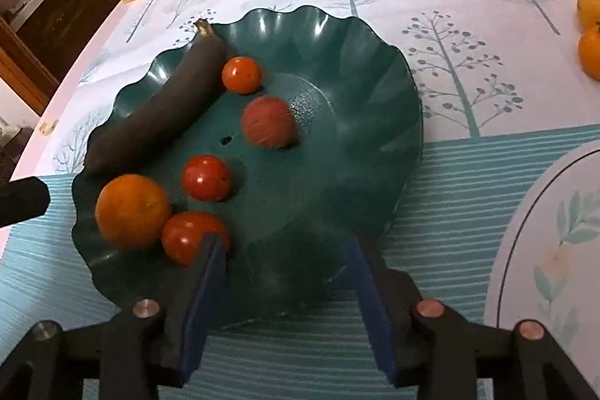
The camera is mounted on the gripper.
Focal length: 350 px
If a sheet were pulled sideways across the picture so it covered the blackened banana before the reddish lychee, which side would it come from, left or right? Format: JSON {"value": "left"}
Suppose I flip the picture like a mirror. Where does the reddish lychee land relative to the blackened banana: left or right? Format: JSON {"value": "left"}
